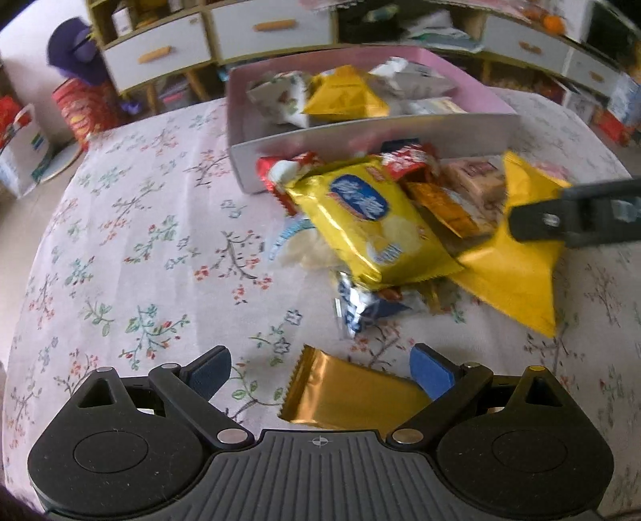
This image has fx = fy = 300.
<question>What depth does the camera see pixel (x=183, y=370) at? Tell me briefly.</question>
<answer>The photo places pixel (x=183, y=370) at a depth of 0.093 metres.</answer>
<question>I need the actual distance from pixel (x=158, y=65) to pixel (x=142, y=283), not the on-screen one. Tell me briefly.</question>
<answer>The estimated distance from pixel (x=142, y=283) to pixel (x=158, y=65) is 0.950 metres.</answer>
<question>Give the depth of pixel (x=154, y=110) relative to the camera. Answer in a sentence.</question>
<answer>Seen from the camera, pixel (x=154, y=110) lies at a depth of 0.868 metres.</answer>
<question>If you measured straight from pixel (x=198, y=147) to pixel (x=154, y=110) with a ruler, what would you get? Answer in a sentence.</question>
<answer>Pixel (x=154, y=110) lies at a distance from pixel (x=198, y=147) of about 0.928 metres.</answer>
<question>Give me the range from the camera to pixel (x=329, y=23). Tell me briefly.</question>
<answer>The range from the camera to pixel (x=329, y=23) is 0.681 metres.</answer>
<question>How far into the scene is pixel (x=324, y=343), counting from the camera? Tell me briefly.</question>
<answer>Pixel (x=324, y=343) has a depth from the camera of 0.158 metres.</answer>
<question>Pixel (x=142, y=283) is how far from the camera? Tell me briefly.</question>
<answer>Along the camera's viewing axis, pixel (x=142, y=283) is 0.186 metres out.</answer>
<question>is pixel (x=198, y=147) closer than 0.4 metres to the camera</question>
<answer>yes</answer>
